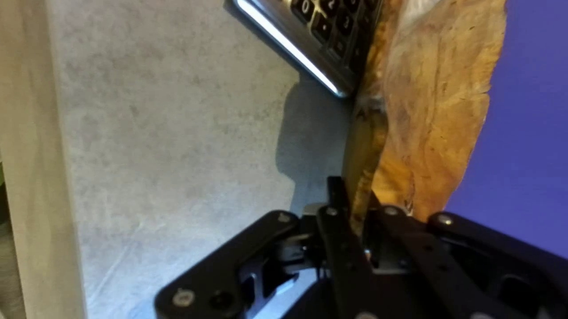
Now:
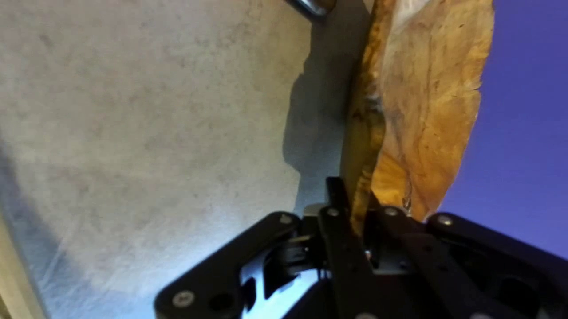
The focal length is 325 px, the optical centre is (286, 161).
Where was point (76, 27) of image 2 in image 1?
[155, 100]
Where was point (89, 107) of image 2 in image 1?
[152, 159]
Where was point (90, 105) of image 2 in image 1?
[153, 158]
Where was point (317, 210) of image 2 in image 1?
on the gripper
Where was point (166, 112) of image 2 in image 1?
[206, 167]
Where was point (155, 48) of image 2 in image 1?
[207, 116]
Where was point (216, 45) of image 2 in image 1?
[253, 116]
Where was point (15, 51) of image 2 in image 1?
[112, 116]
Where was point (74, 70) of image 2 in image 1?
[148, 131]
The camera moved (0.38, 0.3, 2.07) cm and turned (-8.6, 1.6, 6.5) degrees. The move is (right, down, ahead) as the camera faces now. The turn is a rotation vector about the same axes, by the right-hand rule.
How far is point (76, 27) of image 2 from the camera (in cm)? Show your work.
Match in image 1: (155, 100)
Lens distortion: small
With the camera's turn undone = (155, 100) rotated by (8.6, -1.6, -6.5) degrees = (130, 63)
Disparity in x = 130 - 76 = 54 px
Pixels from centre = 130 - 286 = -156 px
Depth = (focal length × move right - pixels from centre × move ahead) / disparity = (325 × 0.38 - (-156) × 2.07) / 54 = (123.5 - (-322.92)) / 54 = 446.42 / 54 = 8.3 cm
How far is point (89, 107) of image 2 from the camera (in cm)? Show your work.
Match in image 1: (152, 159)
Lens distortion: small
With the camera's turn undone = (152, 159) rotated by (8.6, -1.6, -6.5) degrees = (138, 126)
Disparity in x = 138 - 89 = 49 px
Pixels from centre = 138 - 286 = -148 px
Depth = (focal length × move right - pixels from centre × move ahead) / disparity = (325 × 0.38 - (-148) × 2.07) / 49 = (123.5 - (-306.36)) / 49 = 429.86 / 49 = 8.8 cm
